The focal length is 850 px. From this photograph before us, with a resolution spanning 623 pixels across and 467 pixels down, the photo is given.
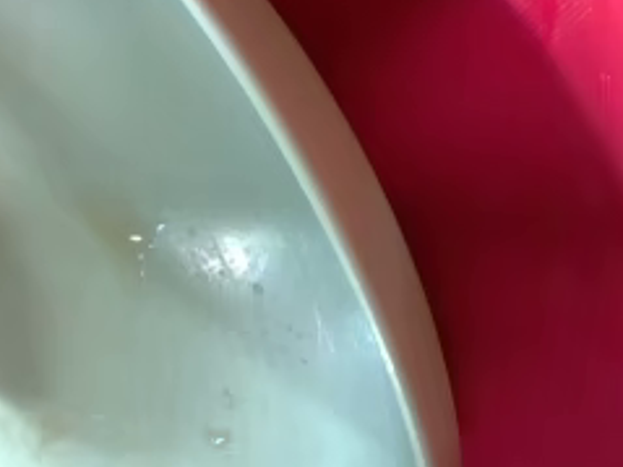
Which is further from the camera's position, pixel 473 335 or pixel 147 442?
pixel 147 442

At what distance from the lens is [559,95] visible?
82 millimetres

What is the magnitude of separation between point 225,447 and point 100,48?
0.054 metres

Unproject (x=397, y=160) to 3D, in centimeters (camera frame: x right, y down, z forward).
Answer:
(1.0, -0.8, 9.6)

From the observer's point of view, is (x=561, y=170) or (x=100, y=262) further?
(x=100, y=262)

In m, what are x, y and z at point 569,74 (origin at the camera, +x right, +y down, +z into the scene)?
(0.026, -0.016, 0.081)

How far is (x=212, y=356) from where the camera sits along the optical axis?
0.362 feet

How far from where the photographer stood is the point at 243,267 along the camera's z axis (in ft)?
0.330

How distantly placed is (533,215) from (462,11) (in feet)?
0.075

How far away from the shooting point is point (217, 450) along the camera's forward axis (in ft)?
0.386

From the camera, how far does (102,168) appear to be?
10.8cm

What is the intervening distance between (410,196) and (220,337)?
30 millimetres

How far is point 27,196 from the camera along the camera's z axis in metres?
0.118

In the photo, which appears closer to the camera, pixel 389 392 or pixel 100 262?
pixel 389 392

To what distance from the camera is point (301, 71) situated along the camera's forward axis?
92 millimetres

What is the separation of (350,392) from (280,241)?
0.019 metres

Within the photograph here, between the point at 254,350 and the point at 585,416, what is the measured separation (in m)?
0.040

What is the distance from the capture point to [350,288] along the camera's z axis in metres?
0.092

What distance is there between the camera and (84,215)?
0.113m

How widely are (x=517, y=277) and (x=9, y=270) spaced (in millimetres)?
73

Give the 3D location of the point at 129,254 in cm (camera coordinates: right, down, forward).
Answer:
(-2.2, 0.3, 11.2)
